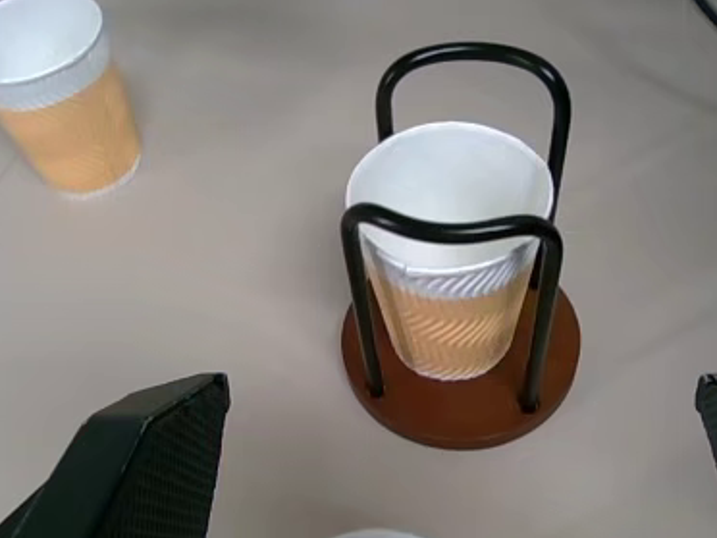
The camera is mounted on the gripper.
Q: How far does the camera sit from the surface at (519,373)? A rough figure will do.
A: The range from the camera to the surface at (519,373) is 12 inches.
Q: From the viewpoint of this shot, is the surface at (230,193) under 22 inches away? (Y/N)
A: Y.
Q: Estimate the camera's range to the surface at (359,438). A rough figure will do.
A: The range from the camera to the surface at (359,438) is 13 inches.
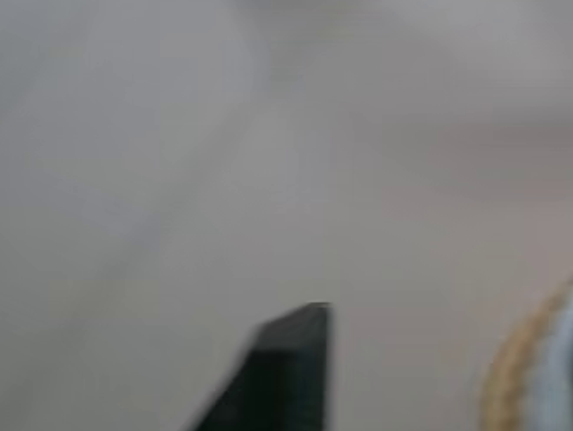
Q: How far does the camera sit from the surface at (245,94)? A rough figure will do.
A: The range from the camera to the surface at (245,94) is 6 inches.
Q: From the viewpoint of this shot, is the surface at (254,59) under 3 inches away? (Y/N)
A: N.
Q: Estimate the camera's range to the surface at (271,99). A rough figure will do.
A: The range from the camera to the surface at (271,99) is 6 inches.
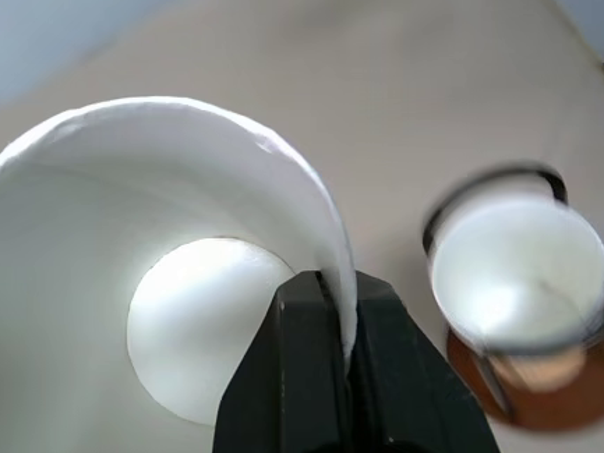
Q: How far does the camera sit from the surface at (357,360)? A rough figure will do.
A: The range from the camera to the surface at (357,360) is 3 inches.
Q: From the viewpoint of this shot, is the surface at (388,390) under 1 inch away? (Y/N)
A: N.
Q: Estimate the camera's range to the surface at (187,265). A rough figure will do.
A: The range from the camera to the surface at (187,265) is 5 inches.
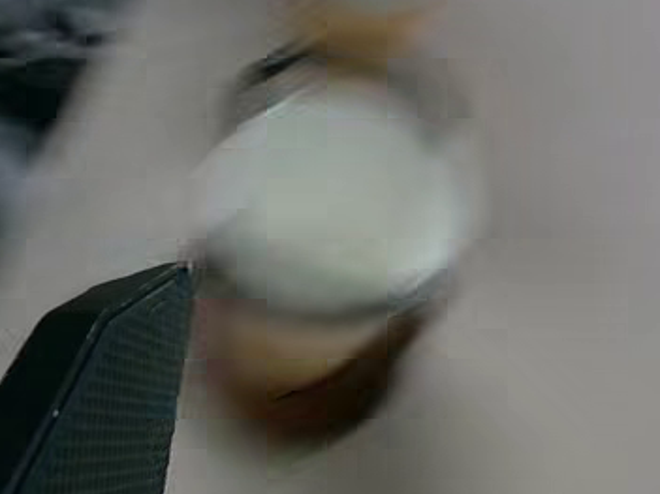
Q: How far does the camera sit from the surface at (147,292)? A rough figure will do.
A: The range from the camera to the surface at (147,292) is 4 inches.
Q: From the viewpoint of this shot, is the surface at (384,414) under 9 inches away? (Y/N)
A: N.
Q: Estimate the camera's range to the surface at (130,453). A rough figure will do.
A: The range from the camera to the surface at (130,453) is 3 inches.
